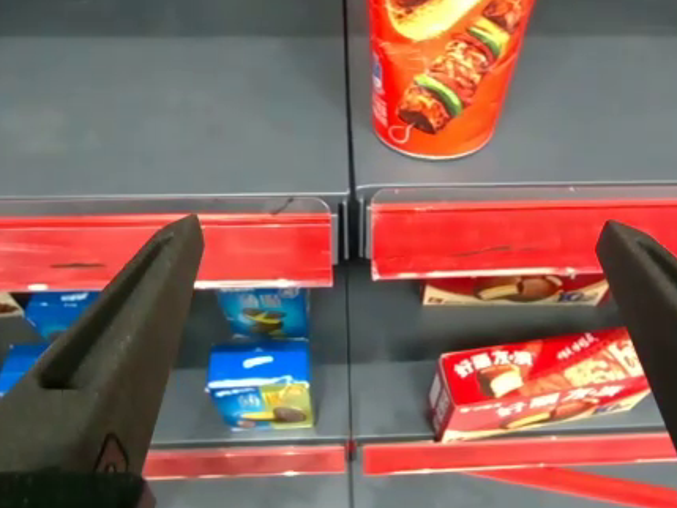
Which of point x=491, y=246 and point x=570, y=5 is at the front, depth-wise?
Answer:
point x=491, y=246
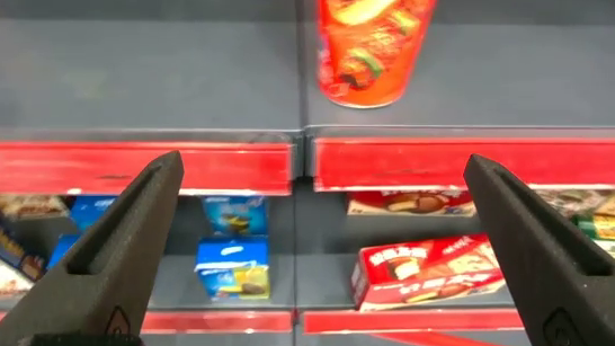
Which of point x=582, y=340 and point x=65, y=139 is at the front, depth-wise?
Answer:
point x=582, y=340
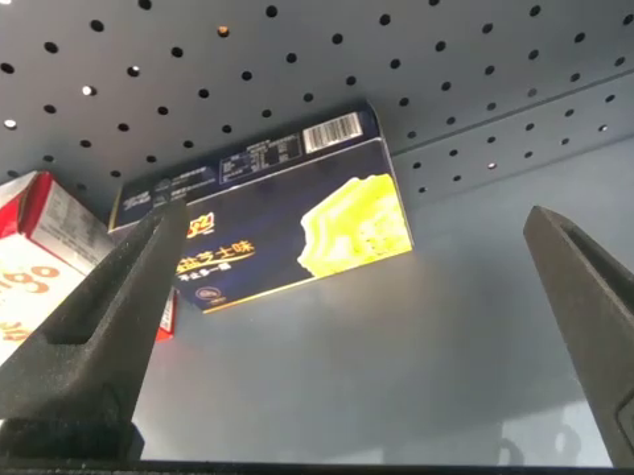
Which of point x=432, y=170 and point x=301, y=201 is at the front, depth-wise?
Answer:
point x=301, y=201
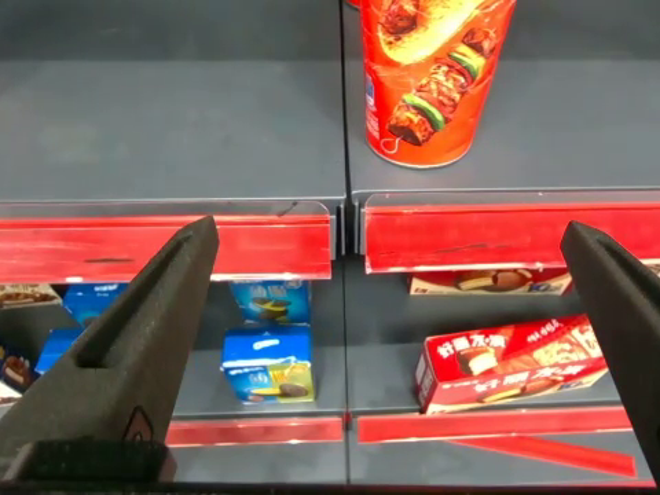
Which of point x=112, y=158 and point x=356, y=422 is at the front, depth-wise?
Answer:
point x=112, y=158
